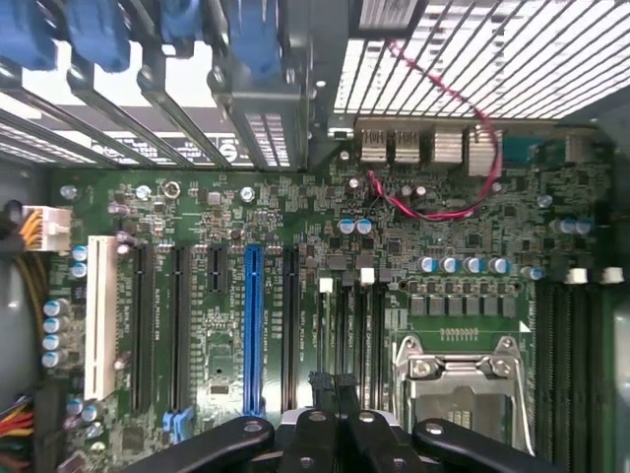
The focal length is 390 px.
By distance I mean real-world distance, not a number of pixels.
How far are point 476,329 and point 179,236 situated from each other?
0.18 meters

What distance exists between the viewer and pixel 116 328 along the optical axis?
0.706ft

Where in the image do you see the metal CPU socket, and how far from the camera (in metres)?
(463, 379), 0.213 metres

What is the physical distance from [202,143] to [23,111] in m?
0.06

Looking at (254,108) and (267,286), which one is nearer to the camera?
(254,108)

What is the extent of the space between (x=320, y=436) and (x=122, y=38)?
11.3 centimetres

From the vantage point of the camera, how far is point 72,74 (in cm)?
11.0

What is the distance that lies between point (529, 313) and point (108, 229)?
24.5 centimetres

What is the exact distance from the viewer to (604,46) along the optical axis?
0.12 metres

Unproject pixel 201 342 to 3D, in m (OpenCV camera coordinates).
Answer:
(-0.064, 0.057, 0.218)

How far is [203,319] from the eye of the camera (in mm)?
218

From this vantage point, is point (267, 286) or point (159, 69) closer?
point (159, 69)

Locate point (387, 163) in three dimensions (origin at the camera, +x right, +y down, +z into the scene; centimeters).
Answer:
(4.2, -4.4, 22.0)

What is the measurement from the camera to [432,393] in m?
0.21

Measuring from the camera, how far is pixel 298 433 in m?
0.09

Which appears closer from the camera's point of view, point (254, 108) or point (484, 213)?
point (254, 108)

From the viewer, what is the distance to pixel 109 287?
209mm

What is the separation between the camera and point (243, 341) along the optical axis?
0.701 feet
